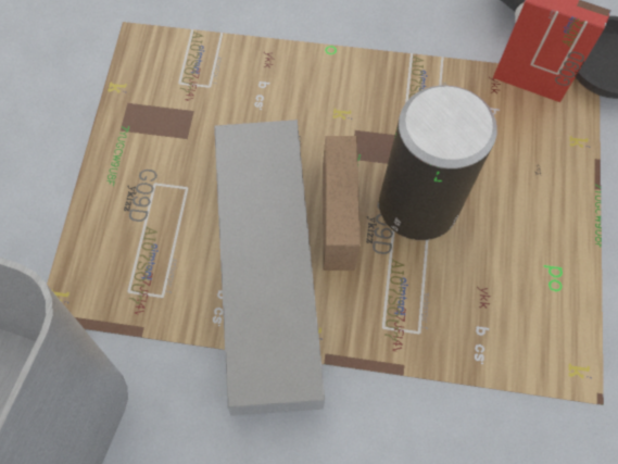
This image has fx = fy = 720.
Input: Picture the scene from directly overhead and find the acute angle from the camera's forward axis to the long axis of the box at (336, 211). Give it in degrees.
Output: 4°.
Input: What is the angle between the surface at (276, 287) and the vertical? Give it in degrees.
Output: 90°.
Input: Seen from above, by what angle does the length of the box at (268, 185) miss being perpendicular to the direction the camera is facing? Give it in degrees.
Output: 85°.
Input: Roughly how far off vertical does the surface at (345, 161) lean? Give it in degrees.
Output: 90°.
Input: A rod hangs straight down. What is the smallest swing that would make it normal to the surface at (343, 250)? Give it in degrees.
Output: 89°.
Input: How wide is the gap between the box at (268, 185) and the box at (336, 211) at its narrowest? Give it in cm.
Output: 1.1 cm.
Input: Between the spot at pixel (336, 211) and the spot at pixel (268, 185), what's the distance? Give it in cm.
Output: 6.4 cm.
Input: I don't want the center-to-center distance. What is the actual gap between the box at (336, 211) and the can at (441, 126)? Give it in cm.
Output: 2.1 cm.
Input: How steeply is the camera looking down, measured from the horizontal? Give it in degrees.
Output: 64°.
